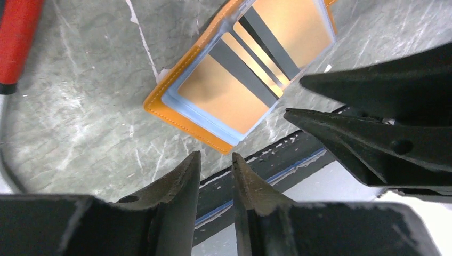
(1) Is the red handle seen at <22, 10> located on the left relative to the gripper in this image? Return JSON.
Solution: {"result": true}
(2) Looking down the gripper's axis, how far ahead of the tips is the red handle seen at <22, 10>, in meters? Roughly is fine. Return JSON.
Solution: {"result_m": 0.02}
